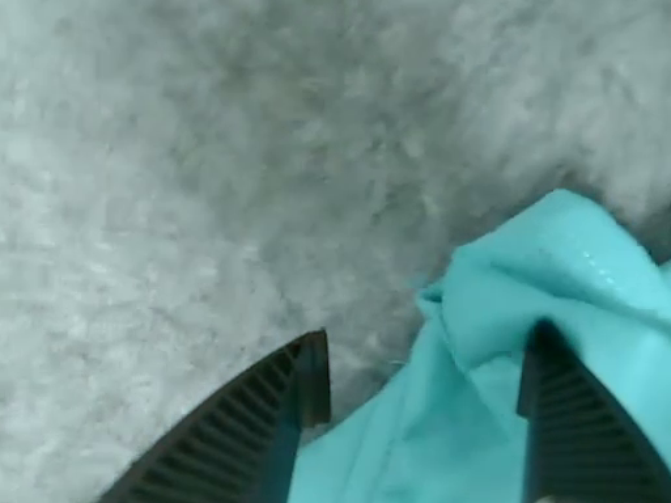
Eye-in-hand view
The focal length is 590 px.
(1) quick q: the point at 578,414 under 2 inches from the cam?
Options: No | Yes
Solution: No
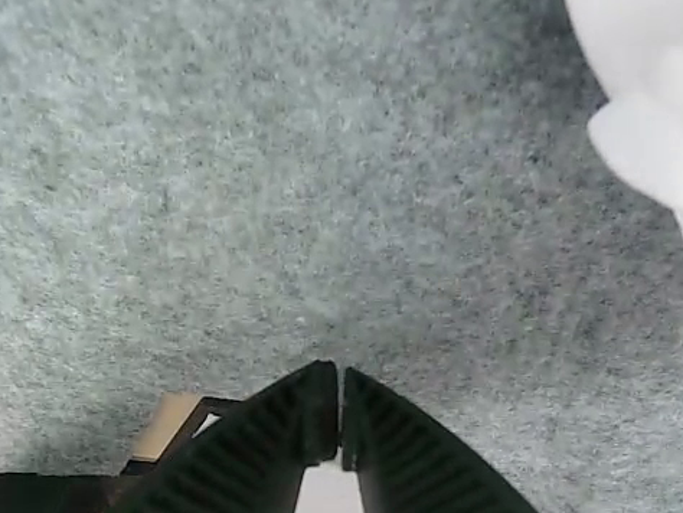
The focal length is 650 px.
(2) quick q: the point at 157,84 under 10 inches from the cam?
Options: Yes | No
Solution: Yes
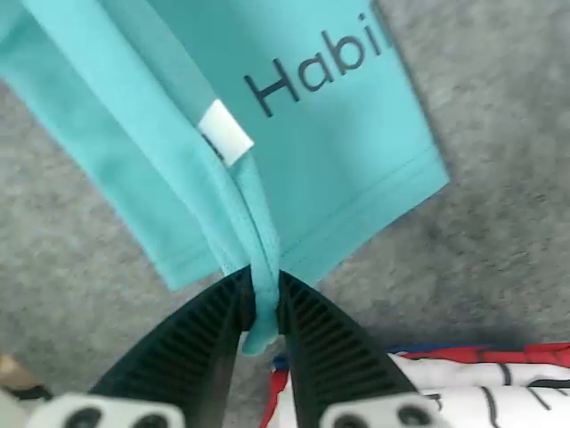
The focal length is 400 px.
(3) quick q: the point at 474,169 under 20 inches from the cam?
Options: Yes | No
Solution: Yes
